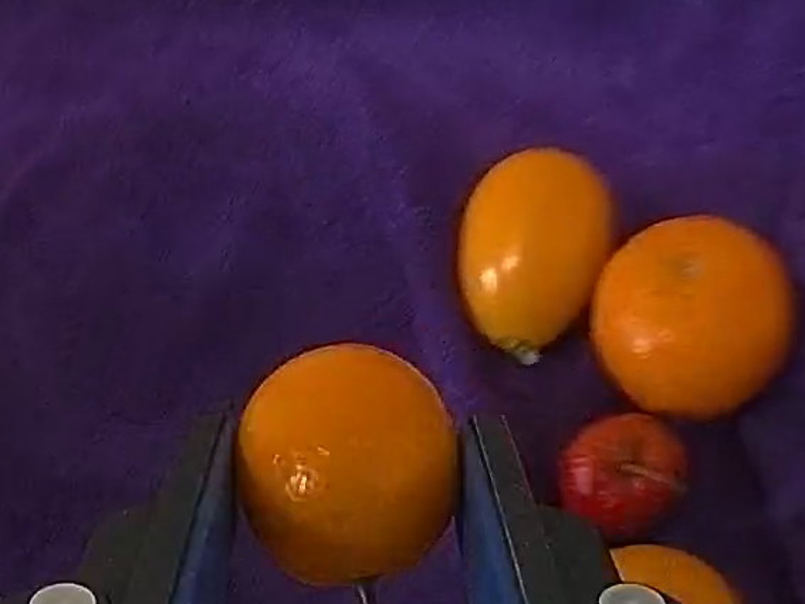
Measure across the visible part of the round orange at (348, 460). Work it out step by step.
Real size ≈ 3.3 cm
Opposite edges: (348, 343), (348, 587)
Size in the image = 587 − 343 = 244 px
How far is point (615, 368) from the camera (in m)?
0.158
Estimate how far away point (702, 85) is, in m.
0.212
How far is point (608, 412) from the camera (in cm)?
16.5
